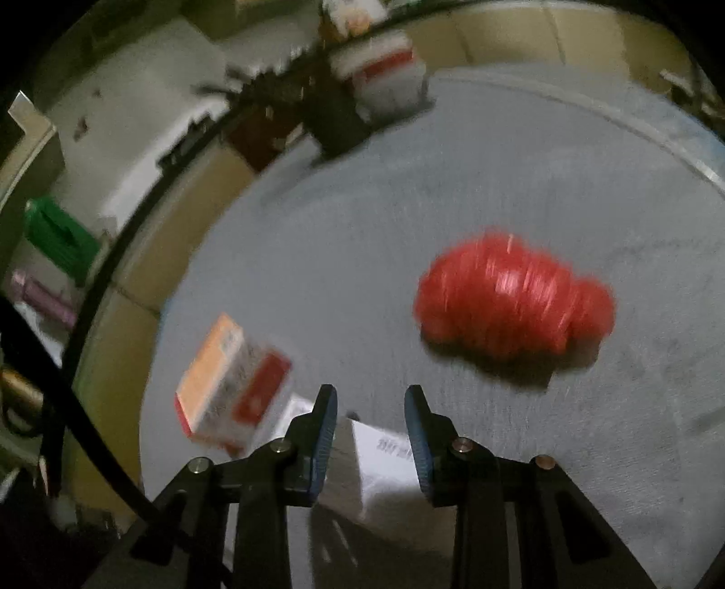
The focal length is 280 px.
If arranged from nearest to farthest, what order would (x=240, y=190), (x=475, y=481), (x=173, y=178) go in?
1. (x=475, y=481)
2. (x=173, y=178)
3. (x=240, y=190)

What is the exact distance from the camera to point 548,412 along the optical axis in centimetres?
8.7

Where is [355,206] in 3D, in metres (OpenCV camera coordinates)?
(-0.009, -0.093, 0.218)

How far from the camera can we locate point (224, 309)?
25.0 cm

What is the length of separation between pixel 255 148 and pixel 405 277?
69.7 centimetres

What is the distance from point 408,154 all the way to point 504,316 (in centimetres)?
20.1

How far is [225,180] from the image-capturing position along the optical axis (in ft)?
1.84

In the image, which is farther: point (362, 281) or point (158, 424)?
point (158, 424)

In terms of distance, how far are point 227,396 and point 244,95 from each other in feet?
1.16

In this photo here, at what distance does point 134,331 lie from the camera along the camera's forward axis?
17.56 inches

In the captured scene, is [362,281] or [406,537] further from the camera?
[362,281]

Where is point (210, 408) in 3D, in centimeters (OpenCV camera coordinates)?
(-9.0, 5.2, 13.7)

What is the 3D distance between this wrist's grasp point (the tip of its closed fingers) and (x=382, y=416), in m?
0.01

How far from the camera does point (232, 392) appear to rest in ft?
0.48

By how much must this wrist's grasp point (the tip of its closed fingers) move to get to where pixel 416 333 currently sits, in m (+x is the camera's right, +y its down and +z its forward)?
(0.024, -0.029, 0.006)

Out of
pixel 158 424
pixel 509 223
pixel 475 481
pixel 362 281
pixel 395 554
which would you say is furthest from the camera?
pixel 158 424

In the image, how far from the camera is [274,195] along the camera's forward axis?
349 mm

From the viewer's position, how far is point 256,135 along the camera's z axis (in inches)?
23.22

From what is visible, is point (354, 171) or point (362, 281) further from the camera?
point (354, 171)

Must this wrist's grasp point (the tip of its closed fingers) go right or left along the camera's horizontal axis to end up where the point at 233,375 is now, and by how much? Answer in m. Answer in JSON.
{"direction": "left", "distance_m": 0.078}

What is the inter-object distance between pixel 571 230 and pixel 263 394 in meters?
0.20

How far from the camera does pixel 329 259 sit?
0.655 ft

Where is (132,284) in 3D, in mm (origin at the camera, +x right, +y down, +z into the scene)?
(-499, -74, 433)

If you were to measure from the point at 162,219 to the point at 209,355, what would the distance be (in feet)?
1.74

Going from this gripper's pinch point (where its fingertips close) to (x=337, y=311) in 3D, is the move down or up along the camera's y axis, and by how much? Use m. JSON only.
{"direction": "up", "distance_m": 0.041}

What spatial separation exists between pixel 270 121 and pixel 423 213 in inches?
28.45

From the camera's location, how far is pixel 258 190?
0.42 m
